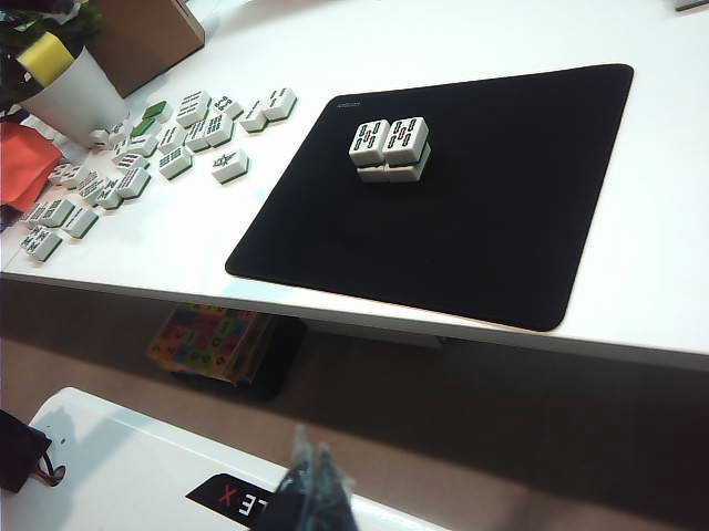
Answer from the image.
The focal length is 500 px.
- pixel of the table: column 654, row 288
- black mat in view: true
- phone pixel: no phone in this image
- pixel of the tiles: column 388, row 147
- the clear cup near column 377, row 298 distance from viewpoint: no clear cup visible
